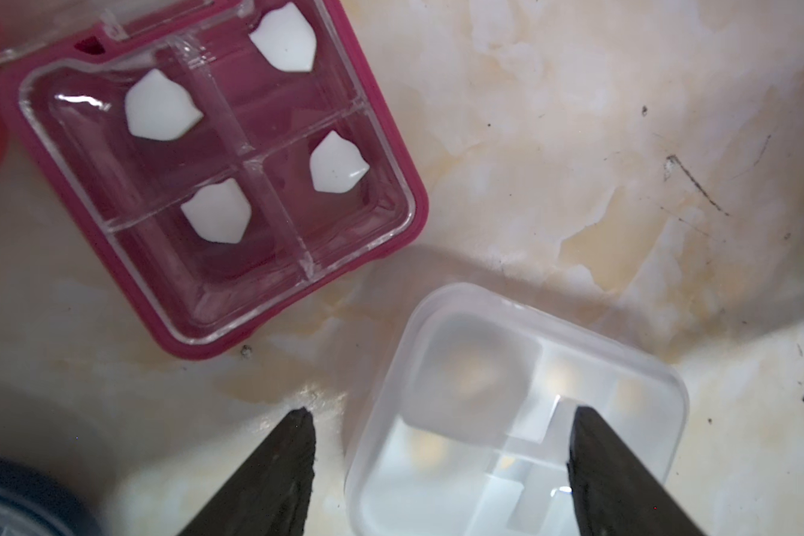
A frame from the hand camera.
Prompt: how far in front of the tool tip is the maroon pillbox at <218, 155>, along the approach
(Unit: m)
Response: 0.025 m forward.

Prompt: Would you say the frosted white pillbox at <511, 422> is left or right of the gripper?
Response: Right, that's it.

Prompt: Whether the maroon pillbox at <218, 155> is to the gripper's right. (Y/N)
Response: N

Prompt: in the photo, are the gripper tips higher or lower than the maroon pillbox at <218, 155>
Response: In the photo, the gripper tips appear lower than the maroon pillbox at <218, 155>.

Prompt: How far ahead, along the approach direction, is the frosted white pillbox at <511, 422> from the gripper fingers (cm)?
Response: 1.1 cm.

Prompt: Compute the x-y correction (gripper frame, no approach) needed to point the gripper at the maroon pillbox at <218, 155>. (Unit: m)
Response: Move 0.050 m left and 0.057 m up.

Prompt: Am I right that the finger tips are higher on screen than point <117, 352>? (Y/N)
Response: N.

